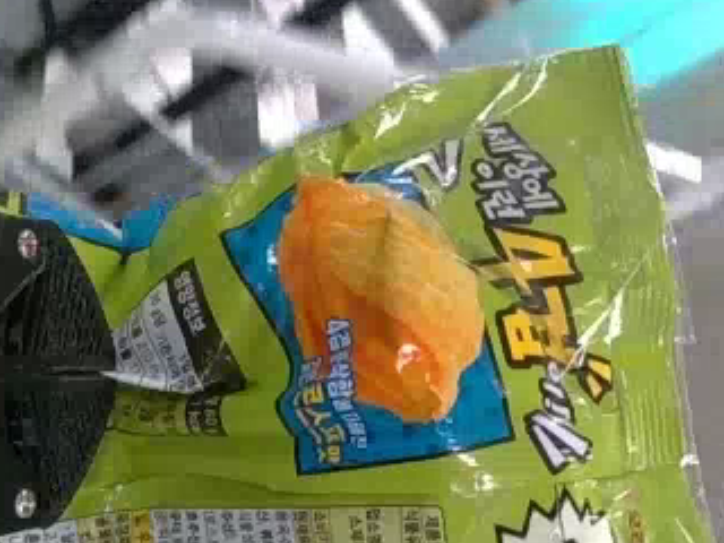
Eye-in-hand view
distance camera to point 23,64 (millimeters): 2199
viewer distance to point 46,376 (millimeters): 149
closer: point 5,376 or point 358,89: point 5,376
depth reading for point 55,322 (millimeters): 153
